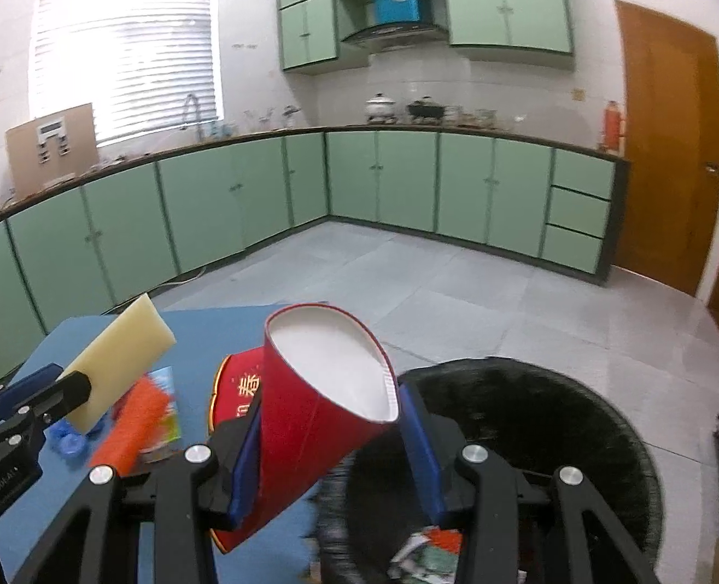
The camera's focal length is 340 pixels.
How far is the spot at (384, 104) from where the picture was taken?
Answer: approx. 7.3 feet
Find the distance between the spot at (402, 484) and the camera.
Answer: approx. 1.1 feet
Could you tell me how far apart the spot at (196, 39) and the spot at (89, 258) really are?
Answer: approx. 5.8 feet
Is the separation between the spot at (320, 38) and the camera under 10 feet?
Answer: yes
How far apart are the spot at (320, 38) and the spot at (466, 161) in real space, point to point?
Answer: approx. 5.1 feet
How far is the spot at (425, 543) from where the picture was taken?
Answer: approx. 1.0 feet
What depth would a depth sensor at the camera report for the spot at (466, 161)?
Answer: approx. 6.1 feet
